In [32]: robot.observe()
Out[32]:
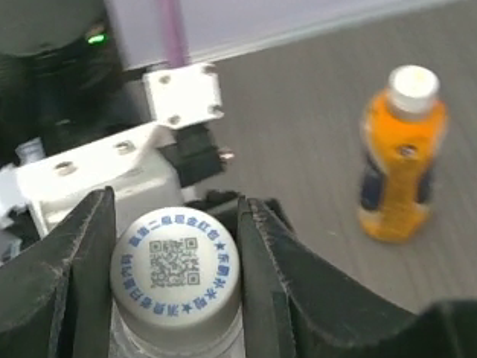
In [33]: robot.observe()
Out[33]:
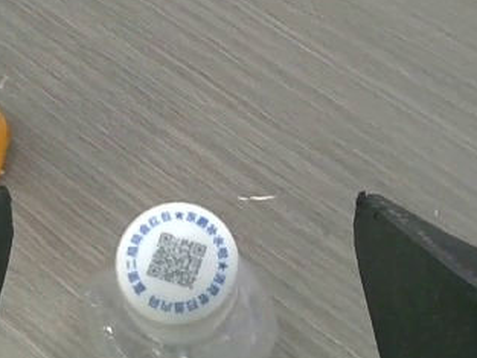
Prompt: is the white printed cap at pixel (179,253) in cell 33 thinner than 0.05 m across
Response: yes

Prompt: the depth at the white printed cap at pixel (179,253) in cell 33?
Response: 0.137 m or so.

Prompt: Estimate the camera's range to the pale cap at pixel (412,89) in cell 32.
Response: 0.418 m or so.

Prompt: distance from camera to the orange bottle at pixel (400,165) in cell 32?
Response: About 0.463 m from the camera.

